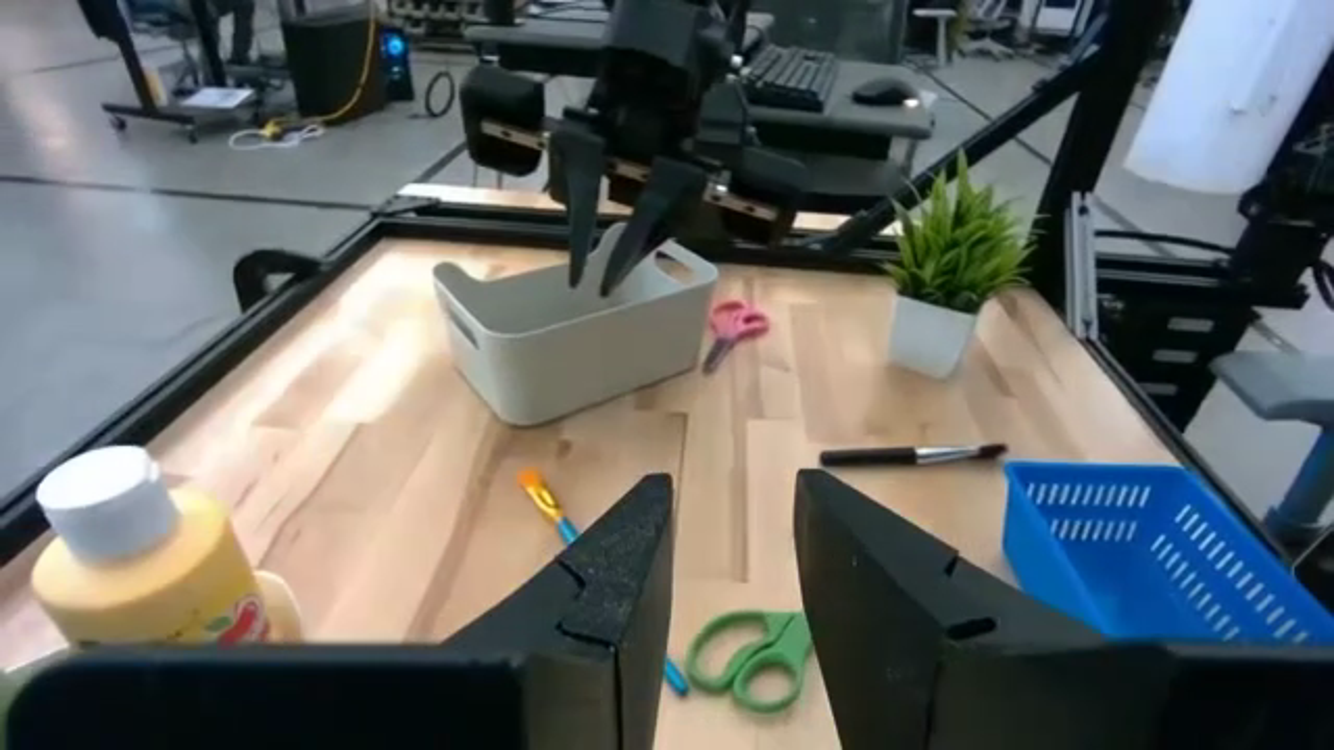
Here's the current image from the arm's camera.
the green scissors broader than 90 mm
Reply YES or NO. -> NO
How far is the yellow bottle from where the picture was taken? -> 193 mm
Tell me how far into the scene the grey plastic bin sits, measured from the camera. -> 452 mm
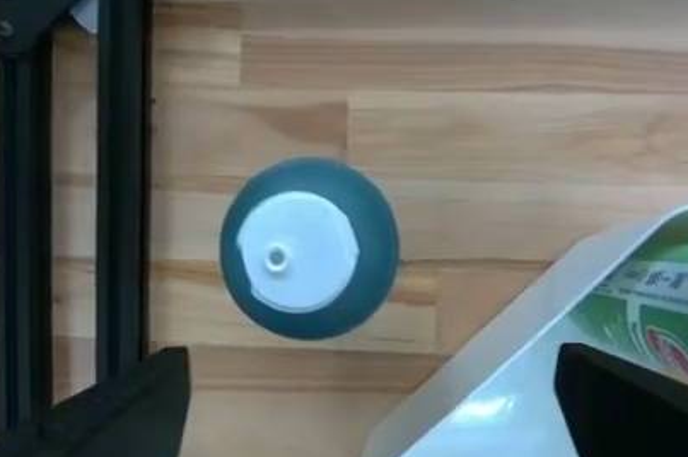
the white cap at pixel 294,239 broader than 52 mm
Reply YES or NO. -> NO
How far is the white cap at pixel 294,239 from where the picture was taken? -> 125 mm
